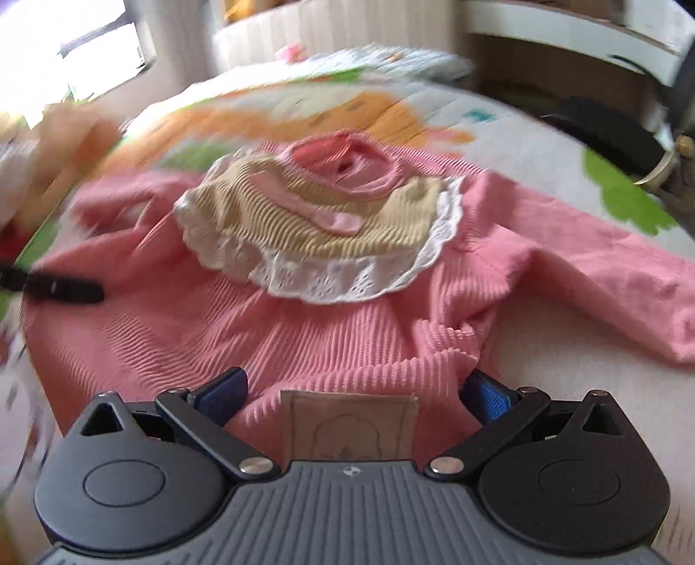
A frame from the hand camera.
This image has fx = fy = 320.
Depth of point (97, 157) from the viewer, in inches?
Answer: Around 16.6 in
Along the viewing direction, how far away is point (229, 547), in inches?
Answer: Around 1.4 in
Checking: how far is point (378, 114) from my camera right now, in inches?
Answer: Around 15.0 in
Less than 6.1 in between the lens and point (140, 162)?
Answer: No
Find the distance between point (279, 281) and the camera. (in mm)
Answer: Around 164 mm
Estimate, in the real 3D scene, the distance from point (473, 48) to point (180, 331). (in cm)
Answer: Around 147.4 cm
